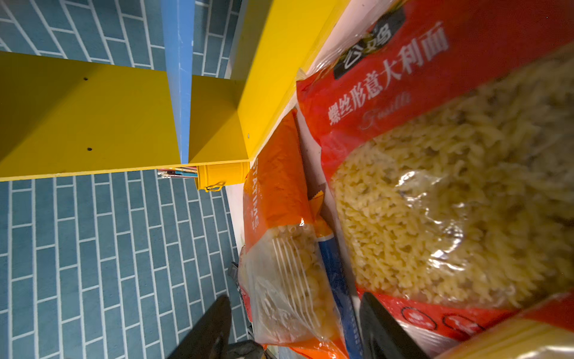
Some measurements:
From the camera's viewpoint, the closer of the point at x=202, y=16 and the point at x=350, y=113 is the point at x=350, y=113.
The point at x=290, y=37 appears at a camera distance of 26.0 centimetres.
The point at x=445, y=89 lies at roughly 10.1 centimetres from the camera.
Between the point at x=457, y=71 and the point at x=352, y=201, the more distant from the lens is the point at x=352, y=201.
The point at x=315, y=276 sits 20.4 centimetres from the camera.
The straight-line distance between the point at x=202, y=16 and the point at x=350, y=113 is 49.7 centimetres.
